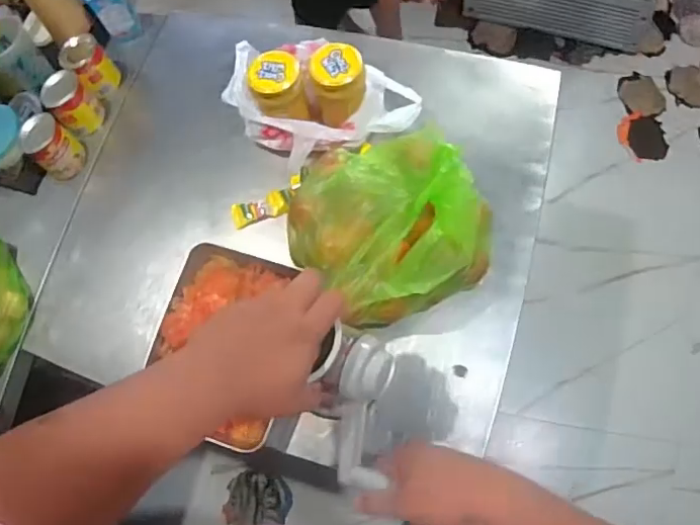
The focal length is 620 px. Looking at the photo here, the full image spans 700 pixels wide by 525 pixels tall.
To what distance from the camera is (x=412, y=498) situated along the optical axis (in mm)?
566

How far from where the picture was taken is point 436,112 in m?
0.846

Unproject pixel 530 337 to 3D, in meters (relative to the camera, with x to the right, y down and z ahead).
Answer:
(0.461, 0.196, 1.532)

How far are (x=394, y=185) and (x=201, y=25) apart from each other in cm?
51.8

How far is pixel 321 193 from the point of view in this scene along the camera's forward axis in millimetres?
766

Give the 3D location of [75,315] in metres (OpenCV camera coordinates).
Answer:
(-0.415, 0.086, 0.878)

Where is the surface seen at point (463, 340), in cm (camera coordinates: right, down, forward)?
(15.0, 10.4, 80.9)

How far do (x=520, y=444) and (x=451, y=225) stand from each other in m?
0.928

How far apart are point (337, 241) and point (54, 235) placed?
0.484 metres

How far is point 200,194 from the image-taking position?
958mm

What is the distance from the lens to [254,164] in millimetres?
1013

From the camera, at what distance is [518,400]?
147.9 cm

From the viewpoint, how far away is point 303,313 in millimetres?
552

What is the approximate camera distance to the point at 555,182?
5.472ft

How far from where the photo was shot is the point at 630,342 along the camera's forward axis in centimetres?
146.0
